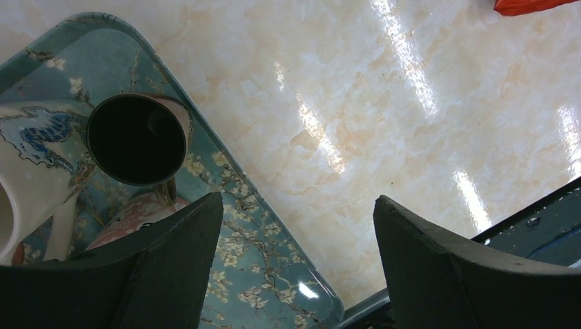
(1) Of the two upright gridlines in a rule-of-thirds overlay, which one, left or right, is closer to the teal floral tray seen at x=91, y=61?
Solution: Left
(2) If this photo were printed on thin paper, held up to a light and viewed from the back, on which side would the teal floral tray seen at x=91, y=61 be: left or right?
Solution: Right
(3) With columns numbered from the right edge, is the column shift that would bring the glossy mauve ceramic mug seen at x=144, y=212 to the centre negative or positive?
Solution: Negative
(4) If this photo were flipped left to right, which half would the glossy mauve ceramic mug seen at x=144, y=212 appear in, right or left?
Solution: Right
